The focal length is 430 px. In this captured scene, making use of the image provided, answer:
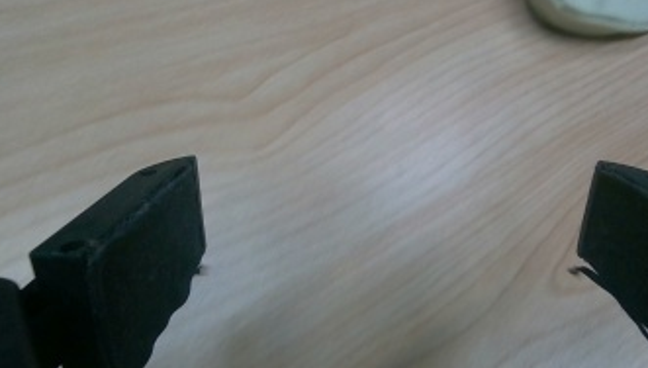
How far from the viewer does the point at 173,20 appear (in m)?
0.185

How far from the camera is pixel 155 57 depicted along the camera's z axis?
0.173 m

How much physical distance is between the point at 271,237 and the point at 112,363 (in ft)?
0.231

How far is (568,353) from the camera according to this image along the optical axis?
12.0 cm

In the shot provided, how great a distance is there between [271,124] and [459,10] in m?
0.116

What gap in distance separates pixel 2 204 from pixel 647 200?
16.9 centimetres

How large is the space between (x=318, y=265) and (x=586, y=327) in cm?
8.3

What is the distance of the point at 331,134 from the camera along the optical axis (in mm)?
157

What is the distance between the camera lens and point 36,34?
17.6cm

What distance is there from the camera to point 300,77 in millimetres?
171

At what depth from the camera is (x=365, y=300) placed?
125mm

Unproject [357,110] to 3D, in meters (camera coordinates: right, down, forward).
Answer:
(0.013, -0.029, 0.164)

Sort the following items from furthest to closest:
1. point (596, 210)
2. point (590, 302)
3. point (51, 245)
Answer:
point (590, 302)
point (596, 210)
point (51, 245)

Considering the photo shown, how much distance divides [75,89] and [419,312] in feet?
0.479

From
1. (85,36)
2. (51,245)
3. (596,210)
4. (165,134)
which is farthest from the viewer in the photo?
(85,36)

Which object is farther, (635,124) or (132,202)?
(635,124)

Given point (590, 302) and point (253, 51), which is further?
point (253, 51)

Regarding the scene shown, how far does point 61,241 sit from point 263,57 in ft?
0.422

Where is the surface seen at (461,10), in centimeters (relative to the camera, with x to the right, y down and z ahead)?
(6.8, -8.6, 20.3)

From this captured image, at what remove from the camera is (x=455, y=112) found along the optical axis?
0.167 metres

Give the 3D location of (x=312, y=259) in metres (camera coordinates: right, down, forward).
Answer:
(-0.003, 0.023, 0.131)

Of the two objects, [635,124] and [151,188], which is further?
[635,124]

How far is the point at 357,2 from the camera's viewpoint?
0.656 feet
